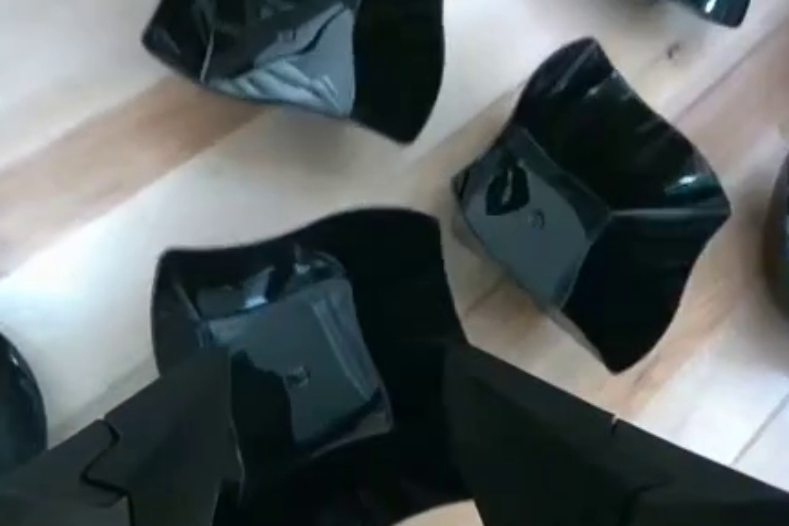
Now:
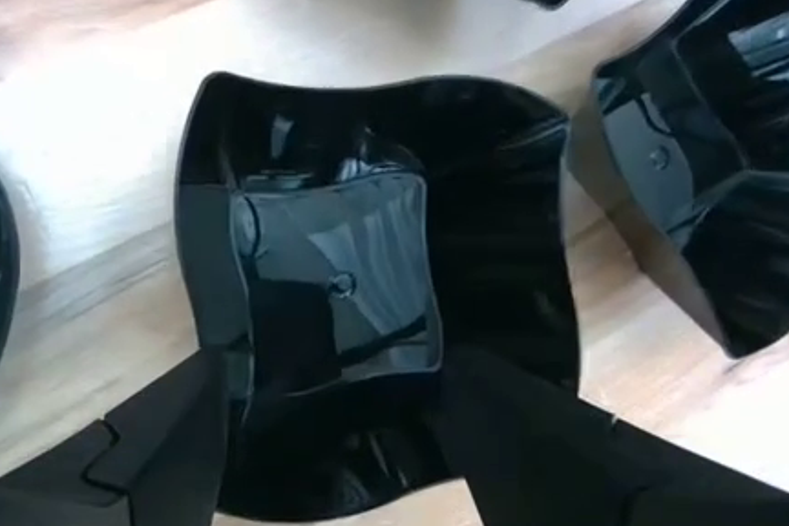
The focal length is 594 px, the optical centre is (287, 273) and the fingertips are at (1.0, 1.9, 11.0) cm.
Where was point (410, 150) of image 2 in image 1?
[333, 259]
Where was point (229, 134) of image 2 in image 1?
[186, 284]
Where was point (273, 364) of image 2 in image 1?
[252, 453]
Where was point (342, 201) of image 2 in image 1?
[286, 311]
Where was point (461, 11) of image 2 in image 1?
[349, 143]
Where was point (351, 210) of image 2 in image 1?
[294, 317]
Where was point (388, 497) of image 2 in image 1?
out of view
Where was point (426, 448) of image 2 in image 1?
[392, 494]
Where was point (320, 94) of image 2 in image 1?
[253, 246]
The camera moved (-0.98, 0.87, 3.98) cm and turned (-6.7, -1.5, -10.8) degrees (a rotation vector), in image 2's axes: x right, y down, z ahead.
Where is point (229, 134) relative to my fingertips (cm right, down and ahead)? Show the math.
Same point in image 1: (186, 284)
Lens distortion: small
Corrected for the turn = (186, 284) rotated by (6.7, 1.5, 10.8) degrees = (208, 197)
Parallax in y = 197 - 134 = 63 px
Pixels from centre = 197 - 273 = -76 px
Depth = (focal length × move down - pixels from centre × move ahead) / parallax = (594 × 0.87 - (-76) × 3.98) / 63 = (516.78 - (-302.48)) / 63 = 819.26 / 63 = 13.0 cm
Right of the camera = (x - centre x) × depth / focal length = (229 - 287) × 13.0 / 594 = -1.3 cm
Down from the camera = (y - centre y) × depth / focal length = (134 - 273) × 13.0 / 594 = -3.0 cm
From the fingertips = (right, down, depth) - fingertips = (-1.3, -3.0, 13.0) - (1.0, 1.9, 11.0) = (-2.3, -4.9, 2.0) cm
Is that point where the fingertips would close? no
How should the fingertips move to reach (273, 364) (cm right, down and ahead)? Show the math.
Same point in image 1: (252, 453)
Lens distortion: small
Corrected for the turn = (252, 453) rotated by (6.7, 1.5, 10.8) degrees = (243, 372)
Parallax in x = 243 - 273 = -30 px
Pixels from centre = 243 - 287 = -44 px
Depth = (focal length × move right - pixels from centre × move ahead) / parallax = (594 × (-0.98) - (-44) × 3.98) / (-30) = (-582.12 - (-175.12)) / (-30) = -407 / (-30) = 13.6 cm
Right of the camera = (x - centre x) × depth / focal length = (273 - 287) × 13.6 / 594 = -0.3 cm
Down from the camera = (y - centre y) × depth / focal length = (364 - 273) × 13.6 / 594 = 2.1 cm
From the fingertips = (right, down, depth) - fingertips = (-0.3, 2.1, 13.6) - (1.0, 1.9, 11.0) = (-1.3, 0.2, 2.6) cm
Is that point where the fingertips would close? no
